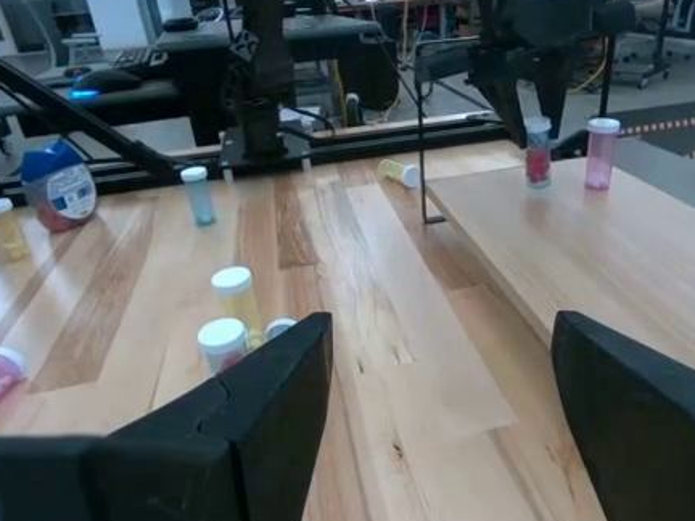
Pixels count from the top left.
1. Trading the positions of the white cap seen at (232,280) and the pink bottle seen at (604,127), which of them, the white cap seen at (232,280) or the pink bottle seen at (604,127), moves to the left?
(a) the white cap
(b) the pink bottle
b
2. If you convert top-origin pixel y to y-up coordinates using y' = height - y, which has the smaller y', the white cap seen at (232,280) or the pink bottle seen at (604,127)?
(a) the pink bottle
(b) the white cap
b
3. If rows were numbered upward starting from the bottom edge, which of the pink bottle seen at (604,127) or the white cap seen at (232,280) would be in a higher-numbered row?
(a) the white cap
(b) the pink bottle
b
4. From the camera's view, which side of the gripper is the white cap seen at (232,280) on, right or left?
(a) left
(b) right
a
